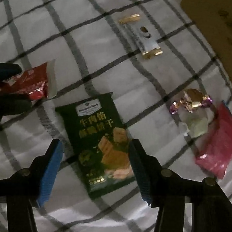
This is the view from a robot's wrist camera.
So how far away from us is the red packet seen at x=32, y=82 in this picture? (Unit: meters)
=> ~0.102 m
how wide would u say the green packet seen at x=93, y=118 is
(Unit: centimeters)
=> ~4.8 cm
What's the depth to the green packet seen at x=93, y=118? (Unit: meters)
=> ~0.128 m
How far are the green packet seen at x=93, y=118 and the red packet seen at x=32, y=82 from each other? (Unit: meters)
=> ~0.056 m
